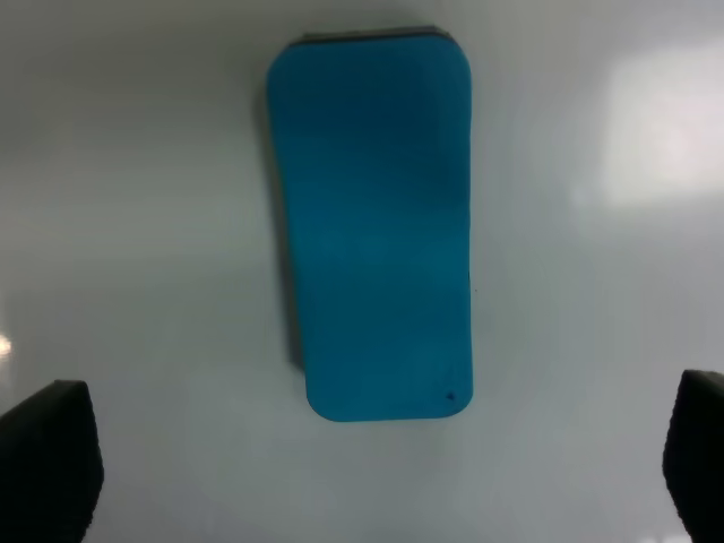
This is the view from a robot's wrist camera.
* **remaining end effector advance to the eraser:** 3 inches
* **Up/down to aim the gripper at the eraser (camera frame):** up
